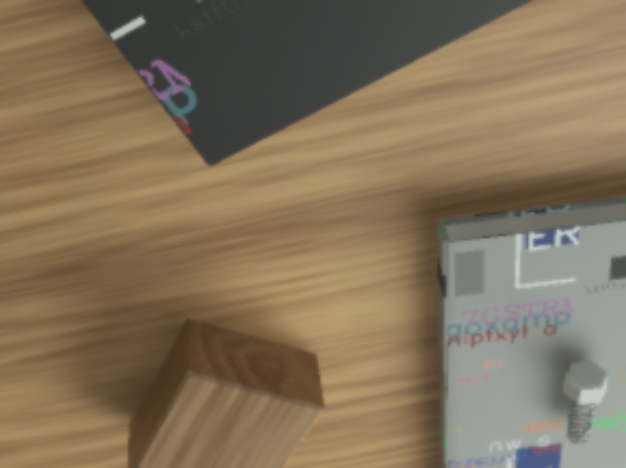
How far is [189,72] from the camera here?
30.9 cm

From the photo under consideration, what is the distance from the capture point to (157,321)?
0.384 meters

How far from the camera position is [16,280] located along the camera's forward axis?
1.203 ft

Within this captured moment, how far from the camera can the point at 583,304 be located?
382mm

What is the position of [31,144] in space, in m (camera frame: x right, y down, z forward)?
(-0.082, -0.026, 0.335)

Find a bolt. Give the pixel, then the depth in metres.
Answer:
(583, 393), 0.389 metres

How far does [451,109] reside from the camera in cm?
34.3

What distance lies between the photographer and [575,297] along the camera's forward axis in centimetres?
37.9

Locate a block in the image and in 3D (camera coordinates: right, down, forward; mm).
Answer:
[224, 414], at (-29, 58, 377)

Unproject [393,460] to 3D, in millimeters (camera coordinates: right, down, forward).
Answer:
(29, 84, 440)

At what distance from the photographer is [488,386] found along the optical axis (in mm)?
402

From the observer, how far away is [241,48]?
1.003ft
